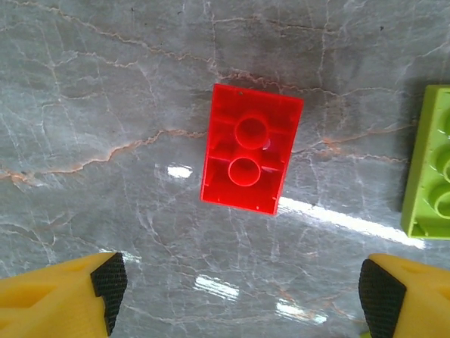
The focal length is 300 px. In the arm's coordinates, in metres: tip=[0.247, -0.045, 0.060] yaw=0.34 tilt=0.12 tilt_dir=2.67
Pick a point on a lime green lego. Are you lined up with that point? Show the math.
Lime green lego: at (448, 173)
Where the gripper would land: (249, 211)
Error right in the image ≈ 0.080 m
Error up in the image ≈ 0.015 m
Image right, in the arm's axes = (cos(yaw), sin(yaw)) = (cos(0.34), sin(0.34)) = (0.943, 0.333)
Image up, in the arm's axes = (-sin(yaw), cos(yaw)) = (-0.333, 0.943)
Move = error right * image right + error up * image up = 0.080 * (0.943, 0.333) + 0.015 * (-0.333, 0.943) = (0.070, 0.041) m
Goal = tip + move = (0.247, -0.045) + (0.070, 0.041) = (0.317, -0.004) m
Distance to move = sqrt(0.070^2 + 0.041^2) = 0.081 m
Lined up (within 0.02 m)? 0.081 >= 0.02, so no
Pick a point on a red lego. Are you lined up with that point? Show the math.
Red lego: at (249, 160)
Where the gripper would land: (249, 211)
Error right in the image ≈ 0.000 m
Error up in the image ≈ 0.021 m
Image right, in the arm's axes = (cos(yaw), sin(yaw)) = (cos(0.34), sin(0.34)) = (0.943, 0.333)
Image up, in the arm's axes = (-sin(yaw), cos(yaw)) = (-0.333, 0.943)
Move = error right * image right + error up * image up = 0.000 * (0.943, 0.333) + 0.021 * (-0.333, 0.943) = (-0.007, 0.020) m
Goal = tip + move = (0.247, -0.045) + (-0.007, 0.020) = (0.240, -0.025) m
Distance to move = sqrt((-0.007)^2 + 0.020^2) = 0.021 m
Lined up (within 0.02 m)? 0.021 >= 0.02, so no
